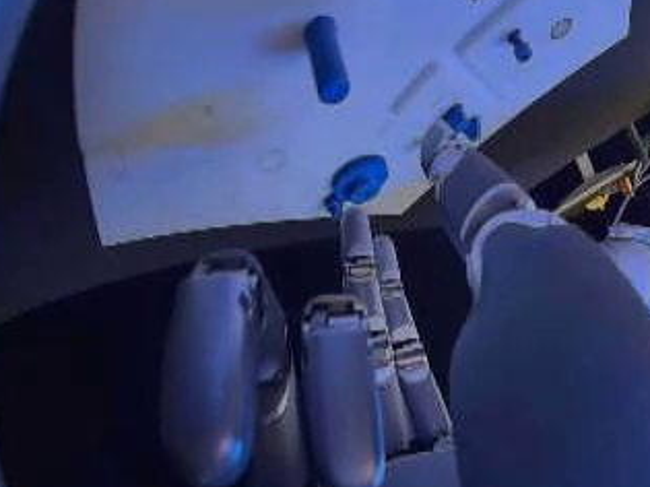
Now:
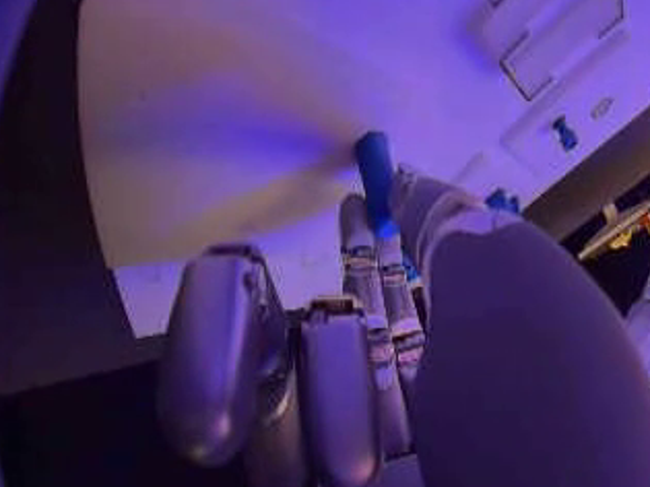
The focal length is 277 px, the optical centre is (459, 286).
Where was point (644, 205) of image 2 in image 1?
[622, 167]
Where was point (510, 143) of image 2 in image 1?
[465, 53]
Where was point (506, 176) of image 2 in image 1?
[465, 91]
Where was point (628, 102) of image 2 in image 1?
[591, 32]
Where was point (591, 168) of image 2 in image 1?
[558, 103]
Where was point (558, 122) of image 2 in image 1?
[512, 35]
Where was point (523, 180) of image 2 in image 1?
[482, 98]
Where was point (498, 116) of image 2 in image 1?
[450, 22]
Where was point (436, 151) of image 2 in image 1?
[390, 52]
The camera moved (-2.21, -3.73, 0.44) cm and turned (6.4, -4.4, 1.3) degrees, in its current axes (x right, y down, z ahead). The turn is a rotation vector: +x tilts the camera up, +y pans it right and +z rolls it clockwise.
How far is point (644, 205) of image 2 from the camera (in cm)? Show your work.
In image 1: (622, 167)
Lens distortion: too large to triangulate
Estimated depth ≈ 129.0 cm
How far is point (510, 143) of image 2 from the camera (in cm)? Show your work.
In image 1: (465, 53)
Lens distortion: too large to triangulate
Estimated depth ≈ 19.9 cm
